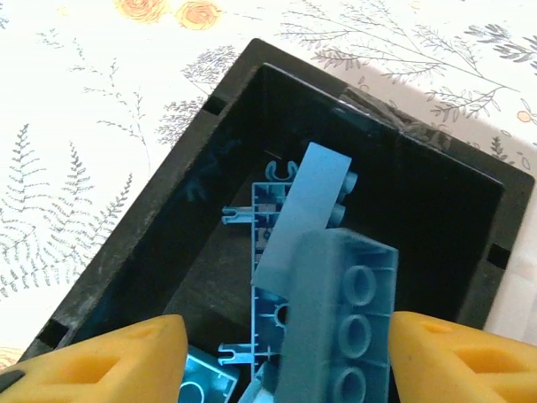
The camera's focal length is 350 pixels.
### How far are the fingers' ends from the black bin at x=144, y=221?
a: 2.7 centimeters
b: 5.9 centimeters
b: 5.9 centimeters

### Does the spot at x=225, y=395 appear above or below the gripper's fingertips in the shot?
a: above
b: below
b: below

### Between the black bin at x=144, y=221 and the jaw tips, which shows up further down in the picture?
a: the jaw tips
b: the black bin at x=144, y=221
a: the jaw tips

